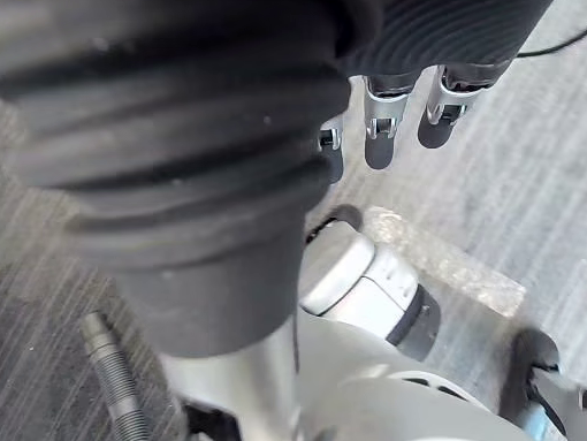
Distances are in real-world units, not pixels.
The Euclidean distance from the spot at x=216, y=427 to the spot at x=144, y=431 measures 60.5 centimeters.
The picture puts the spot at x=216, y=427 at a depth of 7.3 centimeters.
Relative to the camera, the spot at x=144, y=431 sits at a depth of 55.6 centimeters.
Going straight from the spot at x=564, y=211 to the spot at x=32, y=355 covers 87.8 centimeters.
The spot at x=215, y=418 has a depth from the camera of 7.2 centimeters.
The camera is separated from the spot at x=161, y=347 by 6.5 centimeters.
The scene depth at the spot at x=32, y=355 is 57.3 centimeters.
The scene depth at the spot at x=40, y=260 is 57.6 centimeters.
